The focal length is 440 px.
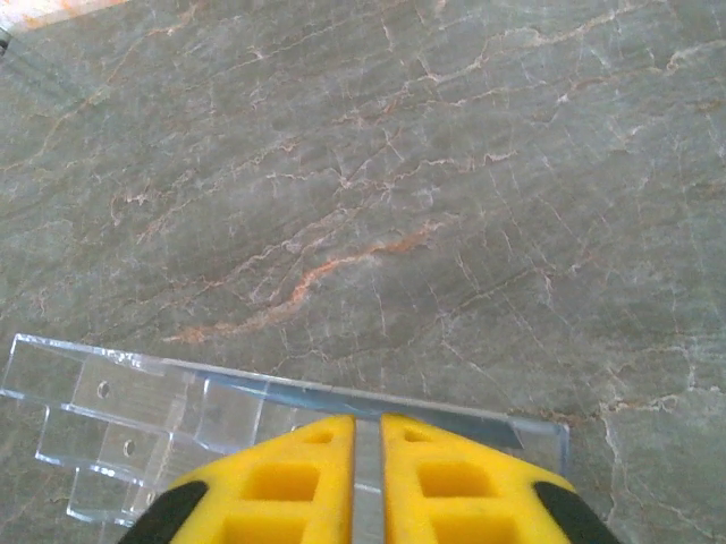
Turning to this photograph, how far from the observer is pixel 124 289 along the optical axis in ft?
0.988

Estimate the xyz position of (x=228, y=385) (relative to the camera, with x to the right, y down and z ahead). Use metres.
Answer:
(-0.077, 0.065, 0.245)

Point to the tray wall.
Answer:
(136, 397)

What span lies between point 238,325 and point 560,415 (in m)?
0.173

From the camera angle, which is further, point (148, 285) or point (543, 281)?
point (148, 285)

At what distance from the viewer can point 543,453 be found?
178mm

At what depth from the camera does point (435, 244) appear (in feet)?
0.740

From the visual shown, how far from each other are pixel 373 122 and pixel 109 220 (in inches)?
8.45

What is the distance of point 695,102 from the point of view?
19.9 cm

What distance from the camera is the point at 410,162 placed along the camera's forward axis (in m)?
0.246

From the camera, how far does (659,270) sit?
0.183 m

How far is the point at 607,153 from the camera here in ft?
0.679

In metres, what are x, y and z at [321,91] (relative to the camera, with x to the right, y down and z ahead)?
(-0.030, -0.116, 0.290)

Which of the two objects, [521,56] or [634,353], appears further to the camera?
[521,56]

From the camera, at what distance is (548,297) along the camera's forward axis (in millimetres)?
197

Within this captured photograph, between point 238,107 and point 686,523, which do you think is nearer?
point 686,523

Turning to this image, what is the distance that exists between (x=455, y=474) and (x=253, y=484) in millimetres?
32

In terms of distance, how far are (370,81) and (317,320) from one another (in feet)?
0.502
